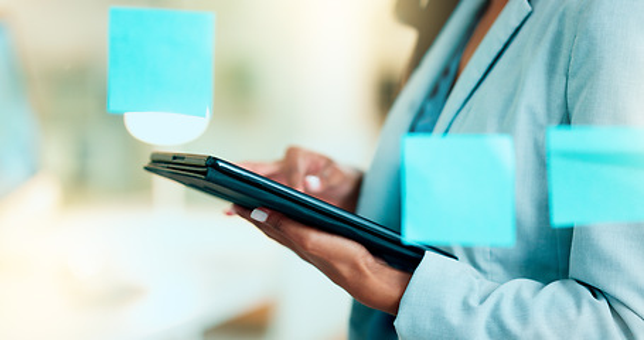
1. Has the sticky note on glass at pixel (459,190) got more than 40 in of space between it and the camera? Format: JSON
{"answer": false}
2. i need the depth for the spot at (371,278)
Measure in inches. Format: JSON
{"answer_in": 22.8}
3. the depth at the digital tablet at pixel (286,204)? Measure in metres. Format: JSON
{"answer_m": 0.540}
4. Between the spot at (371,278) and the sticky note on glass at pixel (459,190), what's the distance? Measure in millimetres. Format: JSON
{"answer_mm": 99}
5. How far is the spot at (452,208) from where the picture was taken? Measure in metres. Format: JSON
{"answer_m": 0.627}
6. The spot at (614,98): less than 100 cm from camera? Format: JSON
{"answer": true}
